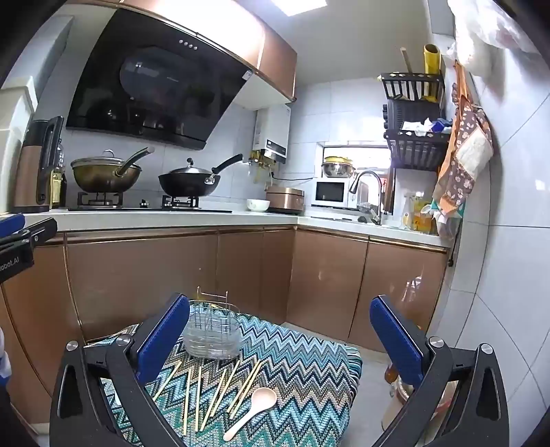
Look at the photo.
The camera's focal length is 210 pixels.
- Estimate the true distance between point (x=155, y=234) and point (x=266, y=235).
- Somewhere around 23in.
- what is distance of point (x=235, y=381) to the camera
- I'd say 15in.
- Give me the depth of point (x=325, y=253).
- Close to 47in.
